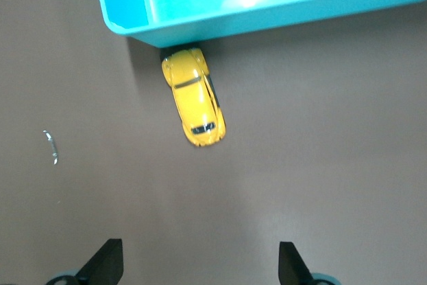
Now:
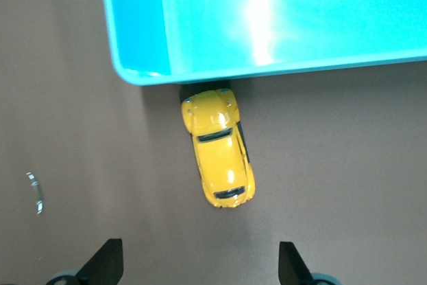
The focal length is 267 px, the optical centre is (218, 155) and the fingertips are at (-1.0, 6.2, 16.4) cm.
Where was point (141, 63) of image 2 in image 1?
[124, 18]
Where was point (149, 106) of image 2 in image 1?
[136, 67]
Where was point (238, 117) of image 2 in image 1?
[207, 70]
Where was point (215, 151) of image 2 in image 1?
[188, 95]
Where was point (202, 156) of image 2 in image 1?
[179, 99]
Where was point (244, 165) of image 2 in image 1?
[213, 105]
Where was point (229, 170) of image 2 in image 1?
[201, 109]
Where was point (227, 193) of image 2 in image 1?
[201, 128]
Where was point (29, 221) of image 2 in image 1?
[48, 171]
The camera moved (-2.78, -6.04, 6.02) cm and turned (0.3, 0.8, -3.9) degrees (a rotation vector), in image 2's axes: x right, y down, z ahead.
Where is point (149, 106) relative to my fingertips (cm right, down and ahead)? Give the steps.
Same point in image 1: (136, 67)
Lens distortion: small
With the camera's turn undone = (136, 67) rotated by (-0.3, -0.8, 3.9) degrees = (138, 63)
Disparity in y = 63 - 106 = -43 px
Pixels from centre = 63 - 155 = -92 px
Depth = (focal length × move down - pixels from centre × move ahead) / disparity = (267 × (-6.04) - (-92) × 6.02) / (-43) = (-1612.68 - (-553.84)) / (-43) = -1058.84 / (-43) = 24.6 cm
Right of the camera = (x - centre x) × depth / focal length = (149 - 218) × 24.6 / 267 = -6.4 cm
Down from the camera = (y - centre y) × depth / focal length = (106 - 155) × 24.6 / 267 = -4.5 cm
From the fingertips = (right, down, depth) - fingertips = (-6.4, -4.5, 24.6) - (-1.0, 6.2, 16.4) = (-5.4, -10.7, 8.2) cm
Is that point where the fingertips would close? no
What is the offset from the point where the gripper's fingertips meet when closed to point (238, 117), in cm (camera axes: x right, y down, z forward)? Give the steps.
Same point in image 1: (207, 70)
Lens distortion: small
With the camera's turn undone = (207, 70) rotated by (-0.3, -0.8, 3.9) degrees = (209, 71)
Disparity in y = 71 - 117 = -46 px
Pixels from centre = 71 - 155 = -84 px
Depth = (focal length × move down - pixels from centre × move ahead) / disparity = (267 × (-6.04) - (-84) × 6.02) / (-46) = (-1612.68 - (-505.68)) / (-46) = -1107 / (-46) = 24.1 cm
Right of the camera = (x - centre x) × depth / focal length = (238 - 218) × 24.1 / 267 = 1.8 cm
Down from the camera = (y - centre y) × depth / focal length = (117 - 155) × 24.1 / 267 = -3.4 cm
From the fingertips = (right, down, depth) - fingertips = (1.8, -3.4, 24.1) - (-1.0, 6.2, 16.4) = (2.8, -9.6, 7.7) cm
Is that point where the fingertips would close? no
